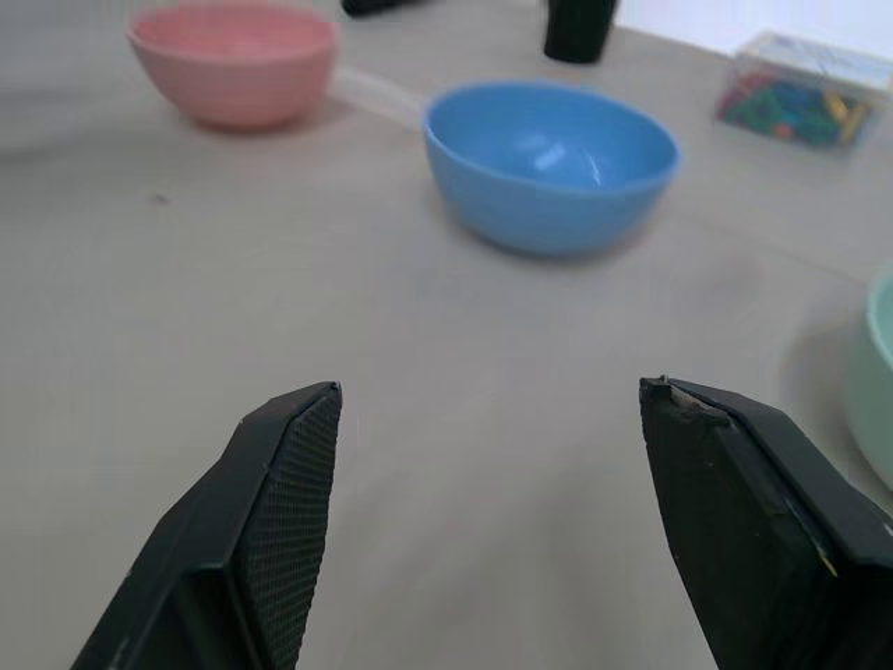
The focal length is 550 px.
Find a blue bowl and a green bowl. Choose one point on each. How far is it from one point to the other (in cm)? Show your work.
Blue bowl: at (550, 164), depth ~ 33.8 cm
Green bowl: at (879, 367), depth ~ 18.0 cm
Difference in the image plane ~ 13.9 cm
Depth difference = 33.8 - 18.0 = 15.8 cm
Total distance = sqrt(difference in the image plane**2 + depth difference**2) = sqrt(13.9**2 + 15.8**2) = 21.0 cm
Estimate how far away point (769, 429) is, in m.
0.071
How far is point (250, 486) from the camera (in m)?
0.065
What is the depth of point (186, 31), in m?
0.383
